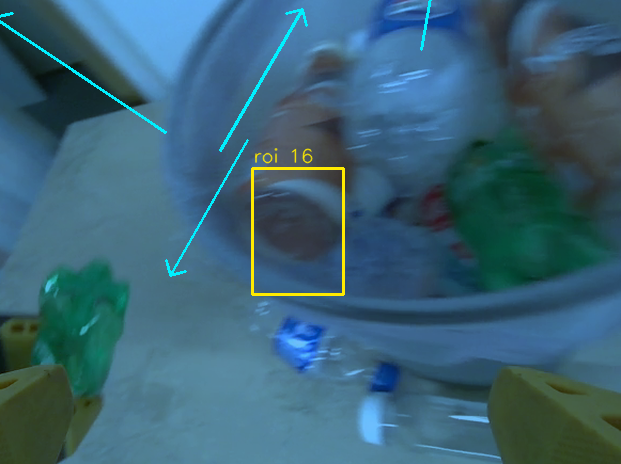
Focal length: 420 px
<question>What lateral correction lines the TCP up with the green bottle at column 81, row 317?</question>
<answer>Left: 131 mm.</answer>
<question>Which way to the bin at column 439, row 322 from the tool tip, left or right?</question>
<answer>Right.</answer>
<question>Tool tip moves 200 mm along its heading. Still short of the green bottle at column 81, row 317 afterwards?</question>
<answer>No.</answer>
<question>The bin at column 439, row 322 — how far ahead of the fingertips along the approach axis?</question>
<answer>Approx. 28 mm.</answer>
